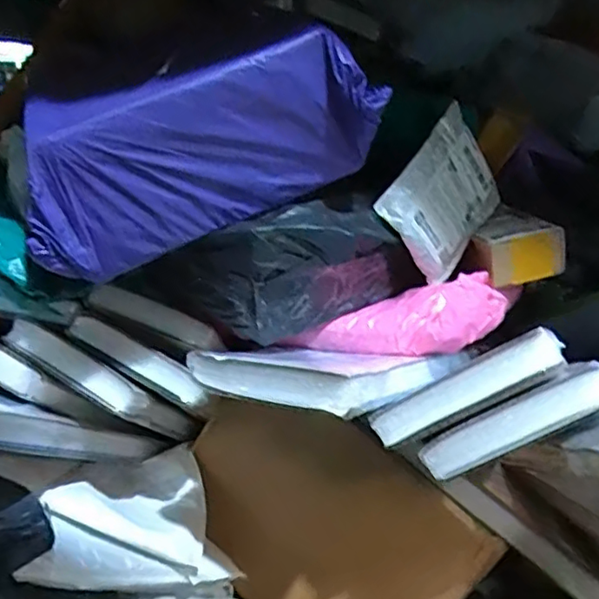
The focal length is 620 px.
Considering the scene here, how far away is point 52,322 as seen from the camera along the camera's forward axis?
60.6cm

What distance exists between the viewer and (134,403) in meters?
0.573

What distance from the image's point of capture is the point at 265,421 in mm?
689

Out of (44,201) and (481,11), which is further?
(481,11)

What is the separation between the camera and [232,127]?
0.460 meters

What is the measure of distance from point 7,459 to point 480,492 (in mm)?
469

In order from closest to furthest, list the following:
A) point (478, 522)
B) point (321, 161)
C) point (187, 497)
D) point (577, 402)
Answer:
point (577, 402)
point (321, 161)
point (478, 522)
point (187, 497)

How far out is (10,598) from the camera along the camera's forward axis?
52.9cm

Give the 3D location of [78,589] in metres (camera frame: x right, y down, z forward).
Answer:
(-0.197, 0.258, 0.552)

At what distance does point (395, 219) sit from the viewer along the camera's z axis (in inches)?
22.03

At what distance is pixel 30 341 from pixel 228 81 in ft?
1.044

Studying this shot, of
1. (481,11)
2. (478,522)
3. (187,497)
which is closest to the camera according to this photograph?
(478,522)

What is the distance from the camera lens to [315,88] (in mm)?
467

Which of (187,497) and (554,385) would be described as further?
(187,497)

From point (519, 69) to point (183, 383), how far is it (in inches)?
25.72

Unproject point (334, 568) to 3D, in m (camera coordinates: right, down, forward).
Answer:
(0.036, 0.279, 0.641)

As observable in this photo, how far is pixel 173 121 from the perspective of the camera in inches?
17.45

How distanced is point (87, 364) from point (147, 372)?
2.26 inches

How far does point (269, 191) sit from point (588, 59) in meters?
0.618

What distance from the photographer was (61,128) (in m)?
0.437

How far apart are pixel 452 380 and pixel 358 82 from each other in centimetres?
23.5

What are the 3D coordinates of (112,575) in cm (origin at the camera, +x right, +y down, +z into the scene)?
(-17.2, 25.3, 56.8)

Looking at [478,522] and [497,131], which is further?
[497,131]
